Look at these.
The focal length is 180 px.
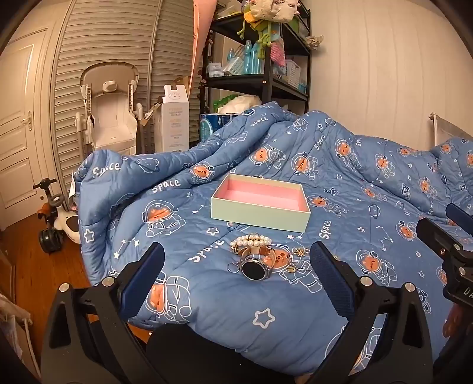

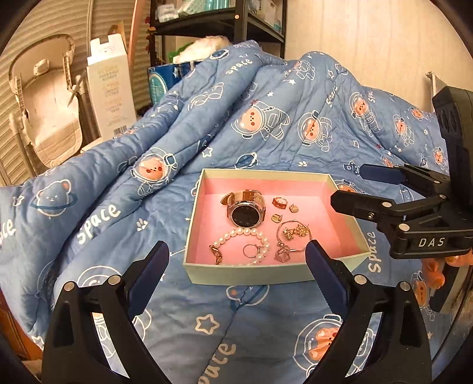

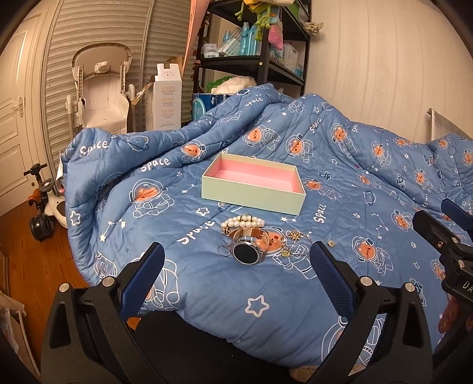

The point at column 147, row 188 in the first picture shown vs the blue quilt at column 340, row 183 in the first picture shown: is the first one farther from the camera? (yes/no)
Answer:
no
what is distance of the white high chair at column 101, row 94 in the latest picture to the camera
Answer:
approximately 0.922 m
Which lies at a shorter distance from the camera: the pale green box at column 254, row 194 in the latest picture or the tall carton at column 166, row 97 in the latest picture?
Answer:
the pale green box
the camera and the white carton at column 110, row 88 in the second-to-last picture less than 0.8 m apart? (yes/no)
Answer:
yes
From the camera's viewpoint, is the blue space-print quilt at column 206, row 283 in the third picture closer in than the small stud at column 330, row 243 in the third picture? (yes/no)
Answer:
yes
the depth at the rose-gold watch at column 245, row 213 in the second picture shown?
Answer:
approximately 0.224 m
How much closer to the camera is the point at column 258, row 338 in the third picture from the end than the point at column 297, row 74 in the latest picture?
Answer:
1.038 m
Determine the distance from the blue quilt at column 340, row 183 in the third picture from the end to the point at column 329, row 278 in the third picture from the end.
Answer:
approximately 0.590 m
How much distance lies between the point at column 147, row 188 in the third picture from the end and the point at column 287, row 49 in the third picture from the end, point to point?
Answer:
approximately 1.577 m
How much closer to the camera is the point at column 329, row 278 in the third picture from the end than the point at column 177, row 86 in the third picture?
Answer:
0.521 m
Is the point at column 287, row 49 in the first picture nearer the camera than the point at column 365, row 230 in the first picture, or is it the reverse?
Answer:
the point at column 365, row 230 in the first picture
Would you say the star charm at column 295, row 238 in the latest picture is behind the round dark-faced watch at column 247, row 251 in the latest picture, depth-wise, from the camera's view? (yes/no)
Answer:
yes
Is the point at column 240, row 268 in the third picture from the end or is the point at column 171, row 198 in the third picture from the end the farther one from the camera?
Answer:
the point at column 171, row 198 in the third picture from the end
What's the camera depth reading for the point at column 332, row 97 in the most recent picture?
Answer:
approximately 1.213 m
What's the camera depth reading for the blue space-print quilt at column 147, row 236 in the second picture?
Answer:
approximately 0.206 m
